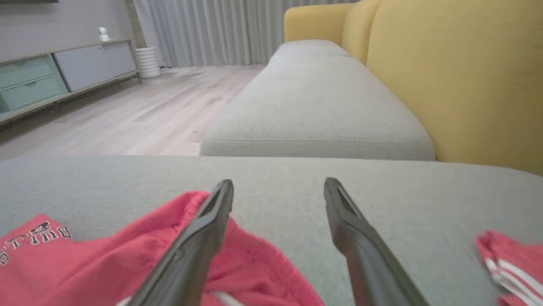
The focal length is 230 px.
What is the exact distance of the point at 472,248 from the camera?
193 millimetres

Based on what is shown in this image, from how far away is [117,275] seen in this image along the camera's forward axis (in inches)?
5.16

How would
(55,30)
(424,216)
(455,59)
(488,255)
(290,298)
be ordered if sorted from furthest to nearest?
1. (55,30)
2. (455,59)
3. (424,216)
4. (488,255)
5. (290,298)

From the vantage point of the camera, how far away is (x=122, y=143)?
135.9 cm

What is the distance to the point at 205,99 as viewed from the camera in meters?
2.03

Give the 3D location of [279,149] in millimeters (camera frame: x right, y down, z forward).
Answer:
(18, -8, 513)

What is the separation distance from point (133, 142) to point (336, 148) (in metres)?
1.30

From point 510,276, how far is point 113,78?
2.99 meters

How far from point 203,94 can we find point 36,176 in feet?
6.29

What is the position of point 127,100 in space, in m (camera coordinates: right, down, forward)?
(-1.353, -0.492, 2.191)

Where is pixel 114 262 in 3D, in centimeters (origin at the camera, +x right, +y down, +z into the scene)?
(-9.3, 6.5, 13.0)

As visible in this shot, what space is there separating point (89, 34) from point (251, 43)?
74.99 inches

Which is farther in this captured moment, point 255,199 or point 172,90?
point 172,90

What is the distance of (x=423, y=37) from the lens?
649 millimetres

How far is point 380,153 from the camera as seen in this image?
477mm

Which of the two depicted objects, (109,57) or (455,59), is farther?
(109,57)

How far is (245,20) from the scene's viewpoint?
10.717 feet

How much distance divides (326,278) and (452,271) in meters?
0.10

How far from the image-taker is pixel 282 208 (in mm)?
251

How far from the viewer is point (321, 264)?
0.19 metres

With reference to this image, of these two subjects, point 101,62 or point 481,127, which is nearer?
point 481,127

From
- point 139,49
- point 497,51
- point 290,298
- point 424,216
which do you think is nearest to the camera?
point 290,298

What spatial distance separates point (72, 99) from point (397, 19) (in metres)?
2.88
